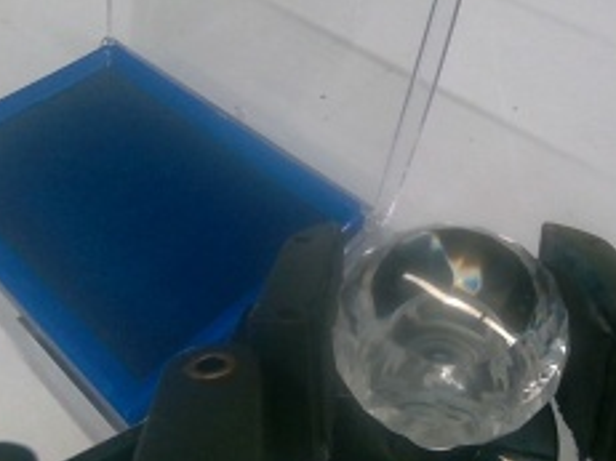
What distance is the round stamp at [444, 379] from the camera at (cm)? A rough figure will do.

The round stamp at [444, 379] sits 7 centimeters from the camera.

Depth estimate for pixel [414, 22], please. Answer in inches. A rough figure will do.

The camera is separated from pixel [414, 22] by 10 inches.

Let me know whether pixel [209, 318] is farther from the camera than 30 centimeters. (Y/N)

N

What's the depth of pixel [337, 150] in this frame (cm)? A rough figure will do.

Relative to the camera, pixel [337, 150] sits at a depth of 21 centimeters.

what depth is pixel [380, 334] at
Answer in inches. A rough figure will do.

Pixel [380, 334] has a depth from the camera of 3 inches.

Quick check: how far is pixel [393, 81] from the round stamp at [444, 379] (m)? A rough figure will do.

The real-world distance between pixel [393, 81] and the round stamp at [444, 379] is approximately 0.18 meters.

